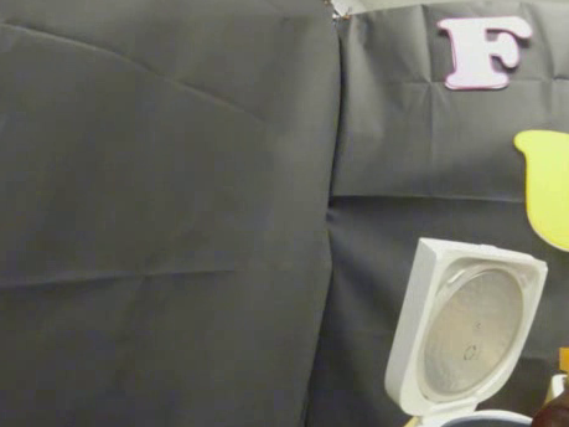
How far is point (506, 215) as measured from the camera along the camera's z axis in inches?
34.63

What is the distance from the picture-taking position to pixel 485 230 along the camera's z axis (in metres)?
0.904

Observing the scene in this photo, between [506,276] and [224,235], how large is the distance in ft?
1.789

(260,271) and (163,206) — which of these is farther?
(260,271)

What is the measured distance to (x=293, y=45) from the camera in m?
1.074

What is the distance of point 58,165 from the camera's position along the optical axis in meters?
0.516

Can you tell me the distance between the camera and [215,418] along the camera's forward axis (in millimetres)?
735

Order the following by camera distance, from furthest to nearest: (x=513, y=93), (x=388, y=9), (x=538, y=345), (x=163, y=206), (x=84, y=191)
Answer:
1. (x=388, y=9)
2. (x=513, y=93)
3. (x=538, y=345)
4. (x=163, y=206)
5. (x=84, y=191)

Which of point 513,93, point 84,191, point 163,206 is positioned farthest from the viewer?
point 513,93

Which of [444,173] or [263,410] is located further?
[444,173]

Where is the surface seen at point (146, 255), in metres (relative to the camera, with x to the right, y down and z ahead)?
(-0.237, 0.075, 0.651)

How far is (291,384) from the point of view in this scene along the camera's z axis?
0.964 metres

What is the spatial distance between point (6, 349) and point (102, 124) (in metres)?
0.411

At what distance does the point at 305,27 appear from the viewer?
45.08 inches

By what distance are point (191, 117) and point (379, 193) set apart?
57.4cm

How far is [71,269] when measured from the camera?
1.736ft

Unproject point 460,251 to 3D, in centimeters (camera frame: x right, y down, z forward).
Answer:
(21.0, 4.4, 43.8)

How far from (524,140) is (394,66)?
0.515 meters

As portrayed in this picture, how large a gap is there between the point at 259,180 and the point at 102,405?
633mm

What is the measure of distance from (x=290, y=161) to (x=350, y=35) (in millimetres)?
692

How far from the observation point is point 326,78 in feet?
3.952

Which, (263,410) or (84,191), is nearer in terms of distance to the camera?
(84,191)

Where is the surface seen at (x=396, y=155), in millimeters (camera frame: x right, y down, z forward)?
(316, -196, 1099)
